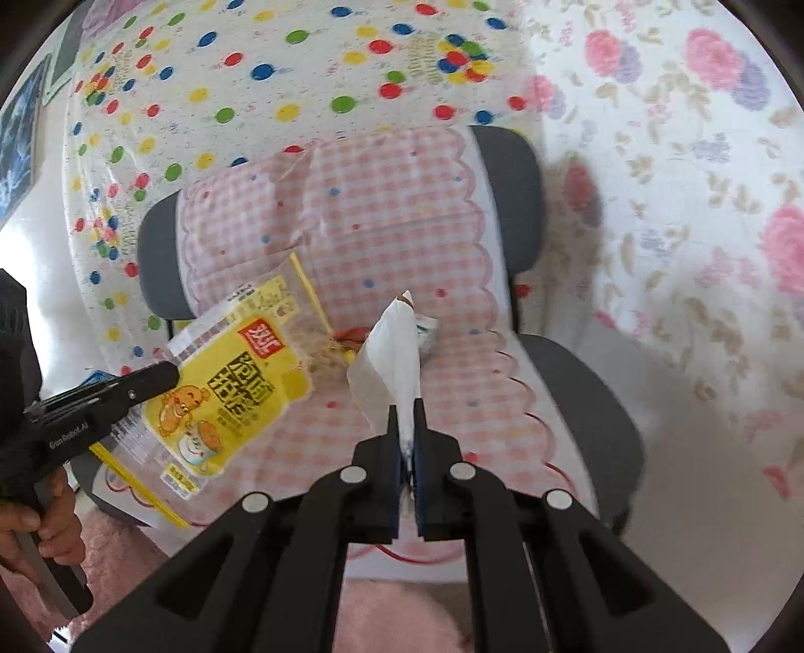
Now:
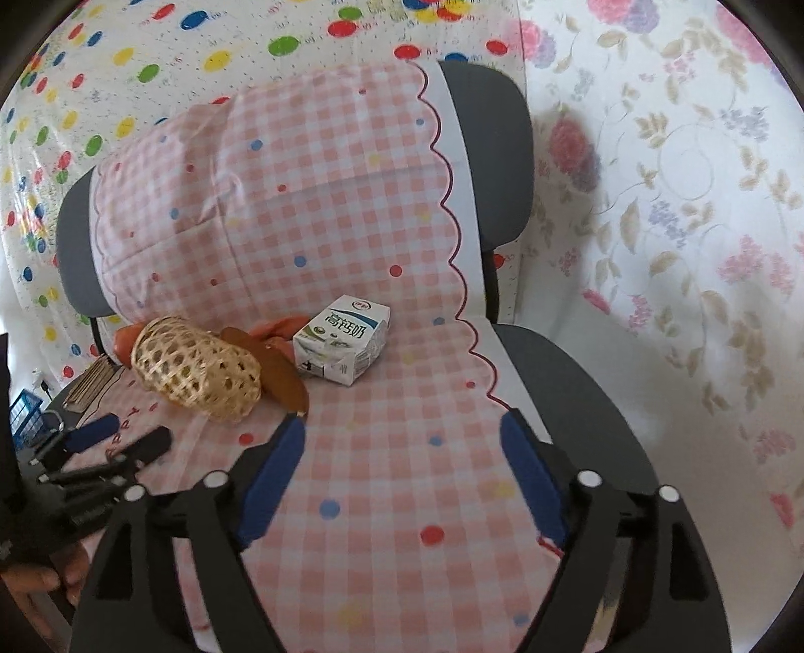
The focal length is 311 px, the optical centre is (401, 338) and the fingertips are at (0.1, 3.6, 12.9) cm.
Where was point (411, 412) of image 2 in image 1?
[455, 388]
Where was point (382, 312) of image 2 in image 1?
[432, 322]
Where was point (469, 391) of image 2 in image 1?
[496, 375]
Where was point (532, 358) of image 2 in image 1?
[545, 355]
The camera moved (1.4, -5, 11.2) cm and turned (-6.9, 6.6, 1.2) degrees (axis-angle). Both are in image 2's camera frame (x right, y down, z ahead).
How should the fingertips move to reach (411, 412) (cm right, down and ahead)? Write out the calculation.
Match in image 1: (455, 388)
Lens distortion: small
With the camera's turn undone = (455, 388) rotated by (6.9, -6.6, -1.2) degrees = (419, 349)
Disparity in y = 349 - 412 = -63 px
Pixels from centre = 349 - 338 = 11 px
Depth = (focal length × move down - pixels from centre × move ahead) / disparity = (311 × (-5) - 11 × 11.2) / (-63) = (-1555 - 123.2) / (-63) = -1678.2 / (-63) = 26.6 cm
Right of the camera = (x - centre x) × depth / focal length = (411 - 401) × 26.6 / 311 = 0.9 cm
Down from the camera = (y - centre y) × depth / focal length = (412 - 338) × 26.6 / 311 = 6.3 cm
From the fingertips = (right, down, depth) - fingertips = (0.9, 6.3, 26.6) - (0.1, 3.6, 12.9) = (0.8, 2.7, 13.7) cm
Between the fingers? no
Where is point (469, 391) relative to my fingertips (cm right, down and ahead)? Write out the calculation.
Match in image 1: (496, 375)
Lens distortion: small
With the camera's turn undone = (496, 375) rotated by (6.9, -6.6, -1.2) degrees = (458, 335)
Disparity in y = 335 - 391 = -56 px
Pixels from centre = 335 - 338 = -3 px
Depth = (focal length × move down - pixels from centre × move ahead) / disparity = (311 × (-5) - (-3) × 11.2) / (-56) = (-1555 - (-33.6)) / (-56) = -1521.4 / (-56) = 27.2 cm
Right of the camera = (x - centre x) × depth / focal length = (469 - 401) × 27.2 / 311 = 5.9 cm
Down from the camera = (y - centre y) × depth / focal length = (391 - 338) × 27.2 / 311 = 4.6 cm
From the fingertips = (right, down, depth) - fingertips = (5.9, 4.6, 27.2) - (0.1, 3.6, 12.9) = (5.8, 1.0, 14.3) cm
Between the fingers? no
